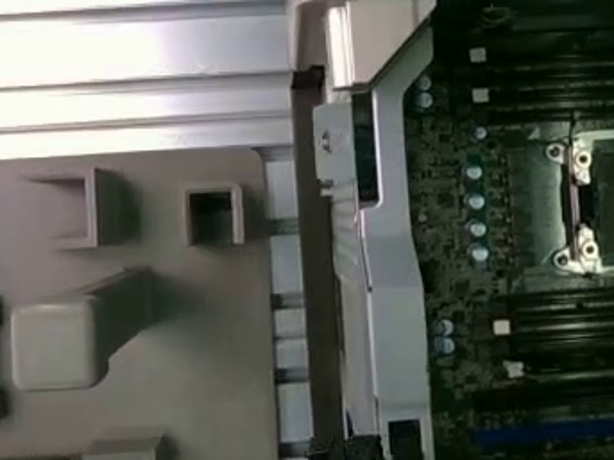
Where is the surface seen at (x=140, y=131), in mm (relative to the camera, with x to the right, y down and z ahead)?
(-89, -53, 378)

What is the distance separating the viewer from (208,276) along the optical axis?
37.6 cm

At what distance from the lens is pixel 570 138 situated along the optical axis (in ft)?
1.196

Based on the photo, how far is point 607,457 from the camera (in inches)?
13.06

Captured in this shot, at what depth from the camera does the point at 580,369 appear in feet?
1.199

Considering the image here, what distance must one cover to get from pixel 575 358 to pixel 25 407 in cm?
28.5

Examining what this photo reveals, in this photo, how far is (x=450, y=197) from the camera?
364mm

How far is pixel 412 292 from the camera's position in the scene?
0.213 m

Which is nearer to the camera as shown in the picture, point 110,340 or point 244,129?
point 110,340

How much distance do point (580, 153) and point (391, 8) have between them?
19.1 centimetres

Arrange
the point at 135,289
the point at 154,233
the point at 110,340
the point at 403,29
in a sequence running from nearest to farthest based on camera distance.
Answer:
the point at 403,29 → the point at 110,340 → the point at 135,289 → the point at 154,233

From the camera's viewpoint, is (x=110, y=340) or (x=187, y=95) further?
(x=187, y=95)

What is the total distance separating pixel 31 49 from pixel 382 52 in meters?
0.239

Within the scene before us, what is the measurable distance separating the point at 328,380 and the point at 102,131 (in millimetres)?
177

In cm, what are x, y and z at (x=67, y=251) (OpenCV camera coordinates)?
(-12.6, 1.1, 37.3)

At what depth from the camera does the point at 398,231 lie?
8.95 inches

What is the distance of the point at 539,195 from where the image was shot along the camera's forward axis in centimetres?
36.6

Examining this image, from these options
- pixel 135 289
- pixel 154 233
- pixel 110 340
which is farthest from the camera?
pixel 154 233

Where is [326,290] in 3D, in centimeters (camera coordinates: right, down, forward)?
(1.0, 3.1, 36.8)

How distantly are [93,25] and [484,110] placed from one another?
0.692 ft

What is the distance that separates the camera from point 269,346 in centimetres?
37.9

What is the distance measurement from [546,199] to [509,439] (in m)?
0.123

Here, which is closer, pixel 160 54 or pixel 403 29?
pixel 403 29
